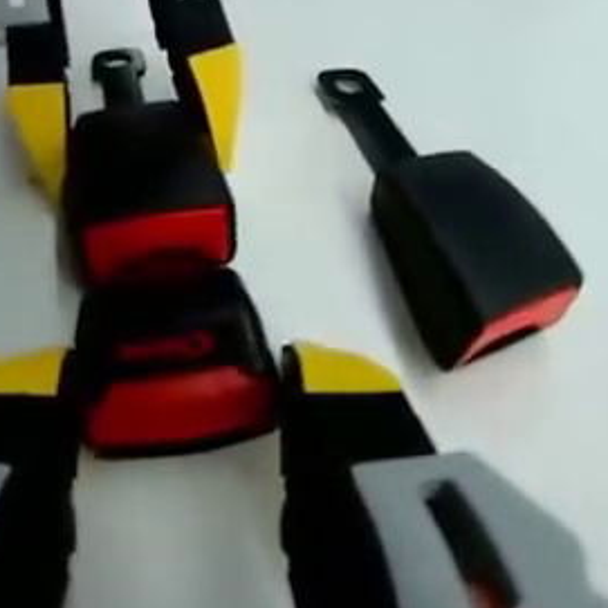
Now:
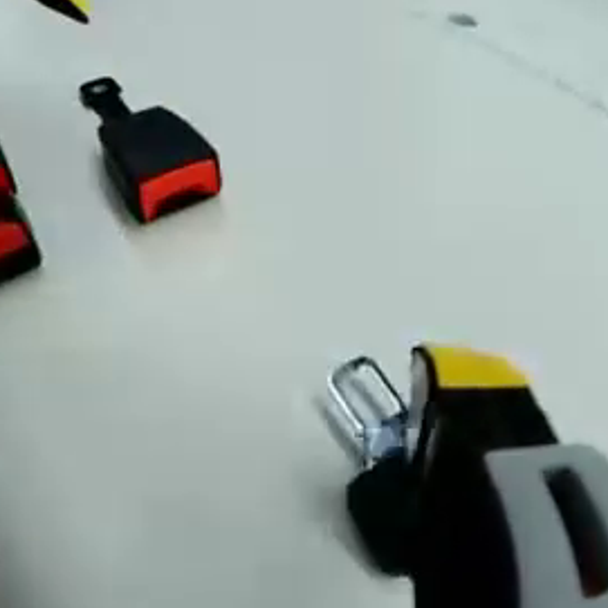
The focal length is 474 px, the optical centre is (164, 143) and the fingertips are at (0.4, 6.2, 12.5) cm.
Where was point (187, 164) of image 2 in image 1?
[551, 290]
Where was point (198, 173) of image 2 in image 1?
[558, 304]
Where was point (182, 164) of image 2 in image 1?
[543, 288]
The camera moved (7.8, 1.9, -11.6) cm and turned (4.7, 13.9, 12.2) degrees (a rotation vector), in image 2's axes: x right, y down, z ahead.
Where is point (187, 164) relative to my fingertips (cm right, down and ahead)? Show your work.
Same point in image 1: (551, 290)
Lens distortion: too large to triangulate
Depth: about 23.4 cm
Right of the camera = (x - centre x) * depth / focal length = (187 - 164) * 23.4 / 474 = 1.1 cm
Down from the camera = (y - centre y) * depth / focal length = (164 - 143) * 23.4 / 474 = 1.0 cm
Offset = (right, down, depth) - fingertips = (1.1, 1.0, 23.4) - (0.4, 6.2, 12.5) = (0.7, -5.2, 10.9) cm
Would closing now pinch that exact spot? no
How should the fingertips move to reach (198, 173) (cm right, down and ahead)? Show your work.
Same point in image 1: (558, 304)
Lens distortion: too large to triangulate
Depth: about 23.8 cm
Right of the camera = (x - centre x) * depth / focal length = (198 - 164) * 23.8 / 474 = 1.7 cm
Down from the camera = (y - centre y) * depth / focal length = (173 - 143) * 23.8 / 474 = 1.5 cm
Offset = (right, down, depth) - fingertips = (1.7, 1.5, 23.8) - (0.4, 6.2, 12.5) = (1.3, -4.7, 11.3) cm
Would closing now pinch that exact spot? no
